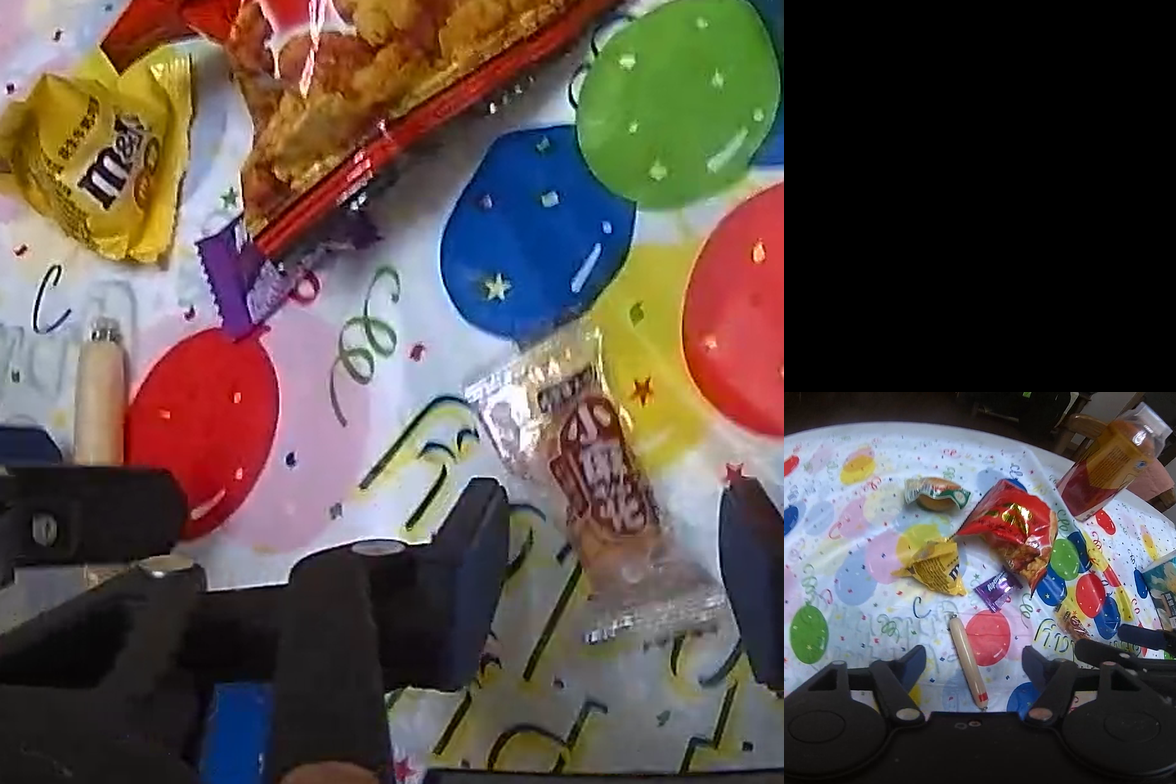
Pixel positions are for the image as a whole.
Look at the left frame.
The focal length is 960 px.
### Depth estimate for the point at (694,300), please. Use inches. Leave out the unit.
6.8

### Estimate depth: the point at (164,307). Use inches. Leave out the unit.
9.0

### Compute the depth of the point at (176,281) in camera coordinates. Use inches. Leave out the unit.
9.1

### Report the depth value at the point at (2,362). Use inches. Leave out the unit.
9.9

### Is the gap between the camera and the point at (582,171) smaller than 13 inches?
Yes

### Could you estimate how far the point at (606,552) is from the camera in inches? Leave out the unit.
6.6

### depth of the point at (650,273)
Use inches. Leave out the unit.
7.1

